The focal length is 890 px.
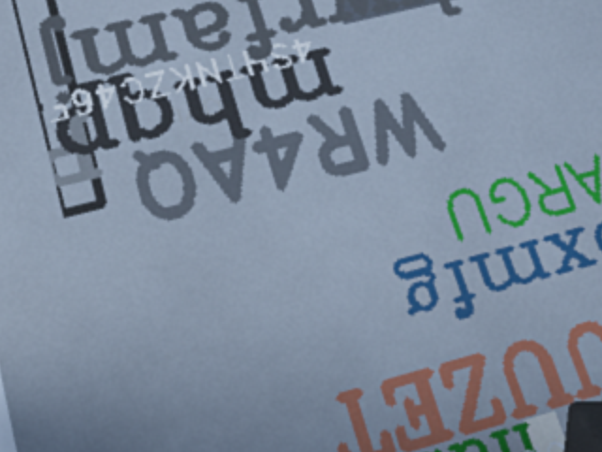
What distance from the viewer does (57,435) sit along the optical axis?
0.149 meters

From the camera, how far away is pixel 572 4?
0.185 meters

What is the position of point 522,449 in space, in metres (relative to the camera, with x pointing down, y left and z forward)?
(0.039, -0.038, 0.159)

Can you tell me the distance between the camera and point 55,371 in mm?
151

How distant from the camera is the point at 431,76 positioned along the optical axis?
176 mm

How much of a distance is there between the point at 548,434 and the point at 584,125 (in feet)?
0.196

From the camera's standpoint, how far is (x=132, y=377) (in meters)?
0.153

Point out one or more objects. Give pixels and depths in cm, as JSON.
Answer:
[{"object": "book", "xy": [332, 194], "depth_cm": 16.7}]

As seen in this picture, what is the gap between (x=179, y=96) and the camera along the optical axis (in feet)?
0.552

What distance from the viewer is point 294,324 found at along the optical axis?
15.9 cm

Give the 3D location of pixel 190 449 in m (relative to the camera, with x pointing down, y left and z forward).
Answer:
(0.038, 0.019, 0.151)

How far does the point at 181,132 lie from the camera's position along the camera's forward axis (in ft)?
0.545
